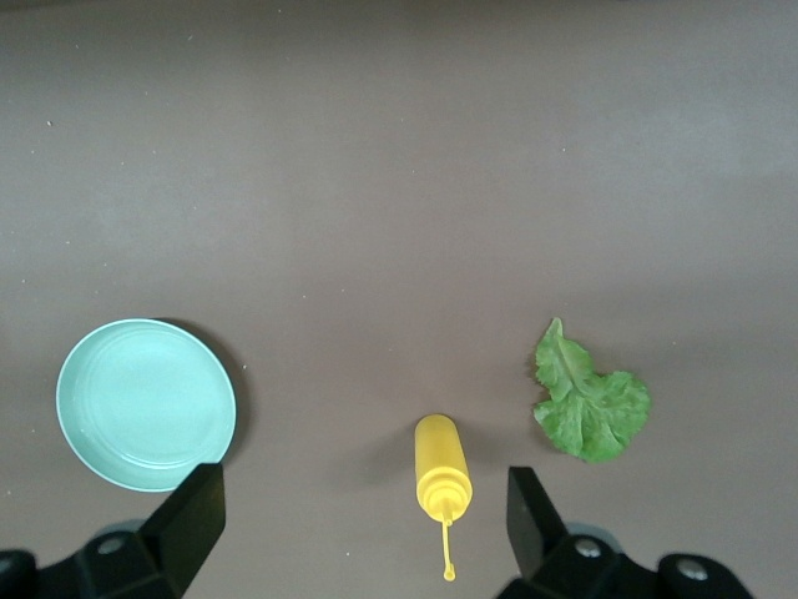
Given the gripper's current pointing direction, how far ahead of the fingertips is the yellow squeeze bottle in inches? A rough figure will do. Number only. 9
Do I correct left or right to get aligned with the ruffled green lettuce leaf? right
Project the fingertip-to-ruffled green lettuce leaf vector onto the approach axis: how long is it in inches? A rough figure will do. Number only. 14
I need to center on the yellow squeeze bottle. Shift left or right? right
